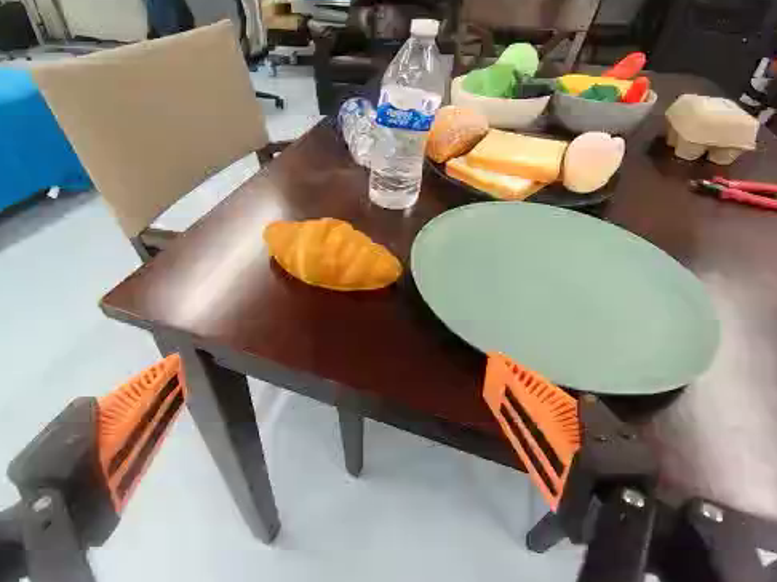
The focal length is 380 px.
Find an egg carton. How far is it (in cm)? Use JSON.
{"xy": [710, 130], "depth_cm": 55.1}
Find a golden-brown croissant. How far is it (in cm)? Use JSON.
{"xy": [333, 255], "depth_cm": 34.8}
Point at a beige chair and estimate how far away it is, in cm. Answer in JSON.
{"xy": [152, 127], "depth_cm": 73.6}
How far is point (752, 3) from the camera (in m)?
2.186
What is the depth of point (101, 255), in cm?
162.4
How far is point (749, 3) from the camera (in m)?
2.193
